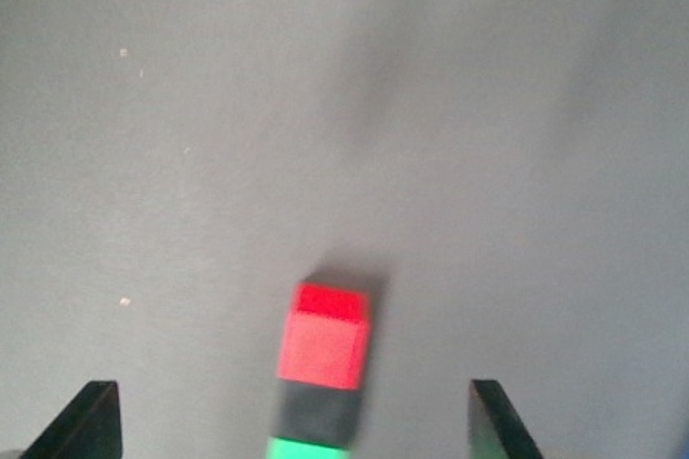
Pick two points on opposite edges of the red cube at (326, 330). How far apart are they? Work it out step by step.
Physical span ≈ 4.7 cm
Opposite edges: (317, 383), (335, 288)
Span in the image = √((335 − 317)² + (383 − 288)²) = 97 px
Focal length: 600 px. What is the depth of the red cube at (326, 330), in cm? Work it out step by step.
Distance from the camera = focal length × physical span / span in the image = 600 × 4.7 / 97 = 29.1 cm
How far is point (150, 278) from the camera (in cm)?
31.1
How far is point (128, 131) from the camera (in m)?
0.295
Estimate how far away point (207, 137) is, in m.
0.295
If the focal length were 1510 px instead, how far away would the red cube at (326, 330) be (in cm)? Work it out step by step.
Distance from the camera = focal length × physical span / span in the image = 1510 × 4.7 / 97 = 73.2 cm
